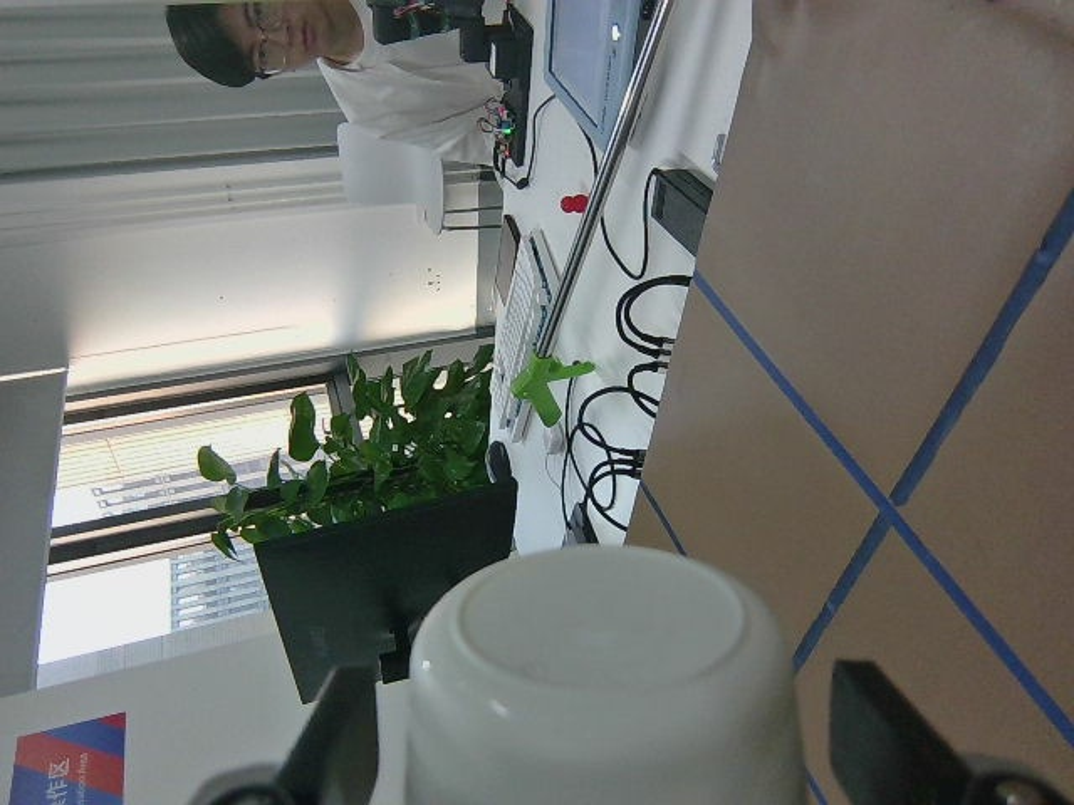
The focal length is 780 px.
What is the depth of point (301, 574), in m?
0.929
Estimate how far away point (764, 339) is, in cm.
52.2
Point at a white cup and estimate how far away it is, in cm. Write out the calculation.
Position in the image: (583, 675)
Edge pixels: (411, 675), (791, 675)
Apparent size = 791 - 411 = 380 px
Physical size ≈ 5.7 cm
Distance from the camera = focal length · physical size / apparent size = 780 · 5.7 / 380 = 11.7 cm
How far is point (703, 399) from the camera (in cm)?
61.3
